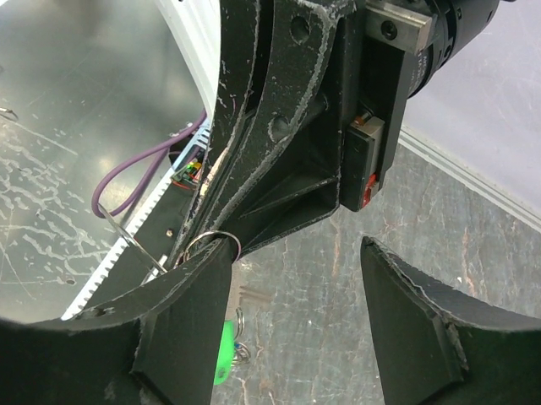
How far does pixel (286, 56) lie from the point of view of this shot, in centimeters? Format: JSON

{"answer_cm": 11.6}

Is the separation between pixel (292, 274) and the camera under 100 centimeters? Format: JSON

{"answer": true}

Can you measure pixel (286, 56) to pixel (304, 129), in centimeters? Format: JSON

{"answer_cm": 3.7}

